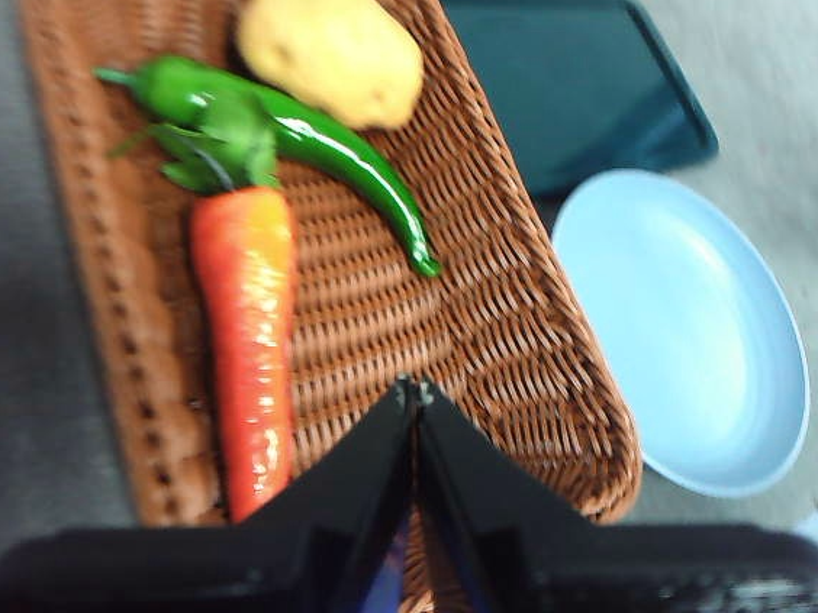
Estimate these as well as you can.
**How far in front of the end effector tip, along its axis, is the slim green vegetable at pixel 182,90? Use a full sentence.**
To be level with the slim green vegetable at pixel 182,90, the gripper must still advance 17.9 centimeters.

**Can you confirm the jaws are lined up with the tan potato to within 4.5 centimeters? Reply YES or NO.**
NO.

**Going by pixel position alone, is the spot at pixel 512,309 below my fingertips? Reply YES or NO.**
NO.

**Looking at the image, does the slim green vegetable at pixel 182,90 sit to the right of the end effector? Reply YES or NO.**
NO.

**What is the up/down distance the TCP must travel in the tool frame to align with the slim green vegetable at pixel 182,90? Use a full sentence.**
From the hand camera's perspective, the slim green vegetable at pixel 182,90 is offset from the gripper centerline by 4.3 centimeters up.

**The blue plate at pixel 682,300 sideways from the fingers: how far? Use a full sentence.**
To line the gripper up with the blue plate, it needs to move 17.5 centimeters right.

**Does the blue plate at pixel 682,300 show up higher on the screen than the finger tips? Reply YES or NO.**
YES.

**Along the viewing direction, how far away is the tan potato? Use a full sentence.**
The distance from the camera to the tan potato comes out to 29.3 centimeters.

